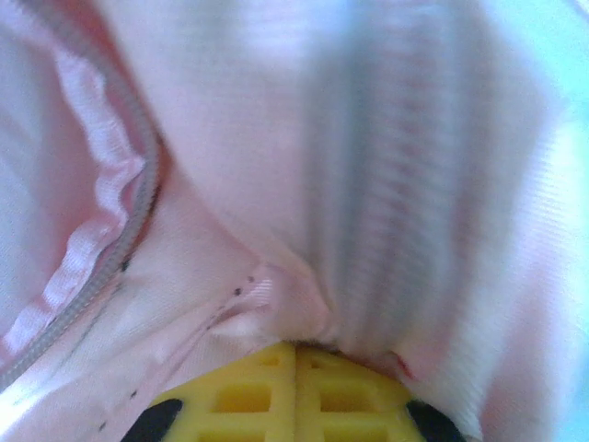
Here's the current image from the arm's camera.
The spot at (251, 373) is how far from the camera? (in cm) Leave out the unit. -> 7.4
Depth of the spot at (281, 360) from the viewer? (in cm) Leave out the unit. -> 8.0
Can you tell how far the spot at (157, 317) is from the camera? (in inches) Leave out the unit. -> 3.9
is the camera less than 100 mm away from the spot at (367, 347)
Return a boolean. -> True
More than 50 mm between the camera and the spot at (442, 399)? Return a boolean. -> True
